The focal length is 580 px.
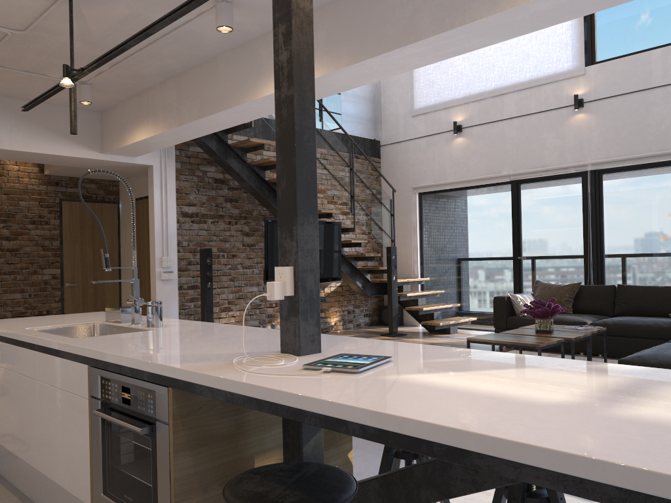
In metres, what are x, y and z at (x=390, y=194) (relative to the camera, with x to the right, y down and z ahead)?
(0.87, -1.04, 9.22)

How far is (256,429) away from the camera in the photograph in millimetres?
2019

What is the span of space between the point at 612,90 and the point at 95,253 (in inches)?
269

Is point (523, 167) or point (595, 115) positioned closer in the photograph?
point (595, 115)

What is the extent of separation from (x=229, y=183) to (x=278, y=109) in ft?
17.9

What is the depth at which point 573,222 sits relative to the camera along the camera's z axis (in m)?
7.25

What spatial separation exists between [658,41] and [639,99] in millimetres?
651

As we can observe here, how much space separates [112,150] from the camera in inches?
237

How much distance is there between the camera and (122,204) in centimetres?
802

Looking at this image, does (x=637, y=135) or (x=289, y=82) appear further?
(x=637, y=135)

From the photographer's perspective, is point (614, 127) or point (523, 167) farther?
point (523, 167)

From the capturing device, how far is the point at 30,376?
8.96ft

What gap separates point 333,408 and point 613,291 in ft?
19.6

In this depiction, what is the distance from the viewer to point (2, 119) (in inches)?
216

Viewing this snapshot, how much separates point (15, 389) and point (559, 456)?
2797mm

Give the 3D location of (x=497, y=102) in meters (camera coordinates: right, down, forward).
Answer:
(2.19, -2.14, 7.87)

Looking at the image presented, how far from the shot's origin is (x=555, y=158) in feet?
24.0

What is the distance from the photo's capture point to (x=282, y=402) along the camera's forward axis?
140 cm

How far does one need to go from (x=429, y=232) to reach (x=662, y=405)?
7668mm

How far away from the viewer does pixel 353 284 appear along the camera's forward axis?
8169 mm

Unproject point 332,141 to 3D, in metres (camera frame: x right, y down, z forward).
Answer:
(-0.04, -1.48, 7.23)

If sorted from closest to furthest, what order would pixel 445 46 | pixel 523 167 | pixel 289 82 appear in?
pixel 289 82 < pixel 445 46 < pixel 523 167

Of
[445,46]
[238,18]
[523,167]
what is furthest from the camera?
[523,167]
